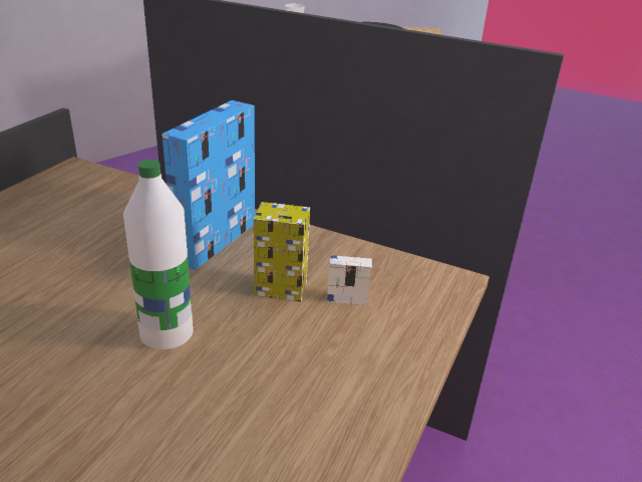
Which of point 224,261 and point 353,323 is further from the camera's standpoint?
point 224,261

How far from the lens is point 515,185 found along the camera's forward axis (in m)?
1.503

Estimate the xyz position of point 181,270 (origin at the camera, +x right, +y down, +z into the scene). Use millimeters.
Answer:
(-216, 46, 962)

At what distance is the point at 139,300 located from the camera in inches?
38.45

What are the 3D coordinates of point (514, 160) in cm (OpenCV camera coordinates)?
(45.7, -19.1, 147.5)

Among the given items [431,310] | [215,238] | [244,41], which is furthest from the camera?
[244,41]

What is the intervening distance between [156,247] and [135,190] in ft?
0.289

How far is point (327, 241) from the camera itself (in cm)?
132.6

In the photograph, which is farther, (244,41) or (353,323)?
(244,41)

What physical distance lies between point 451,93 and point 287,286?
659mm

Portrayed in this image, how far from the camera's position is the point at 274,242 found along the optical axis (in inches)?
42.66

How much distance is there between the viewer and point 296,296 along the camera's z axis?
1.138 metres

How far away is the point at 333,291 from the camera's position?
1.133 meters

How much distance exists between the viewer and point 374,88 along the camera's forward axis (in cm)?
154.7

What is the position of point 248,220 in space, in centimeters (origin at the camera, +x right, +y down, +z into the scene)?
(-15.7, -4.4, 134.2)

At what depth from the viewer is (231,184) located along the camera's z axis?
48.75 inches

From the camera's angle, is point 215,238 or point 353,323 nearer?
point 353,323

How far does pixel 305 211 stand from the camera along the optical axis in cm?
109.5

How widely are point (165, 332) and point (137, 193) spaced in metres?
0.240

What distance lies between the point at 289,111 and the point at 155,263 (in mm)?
862

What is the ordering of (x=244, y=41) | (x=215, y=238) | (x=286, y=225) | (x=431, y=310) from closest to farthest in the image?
(x=286, y=225), (x=431, y=310), (x=215, y=238), (x=244, y=41)

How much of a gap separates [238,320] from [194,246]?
0.186 meters

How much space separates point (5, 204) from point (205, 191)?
1.773ft
